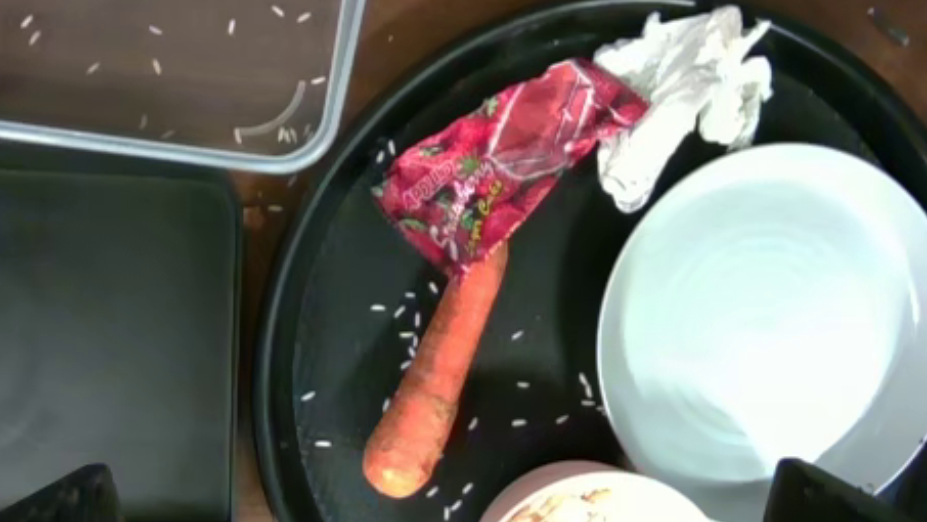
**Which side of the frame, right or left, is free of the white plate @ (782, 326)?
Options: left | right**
left

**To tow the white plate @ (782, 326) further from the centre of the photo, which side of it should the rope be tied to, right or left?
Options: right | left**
right

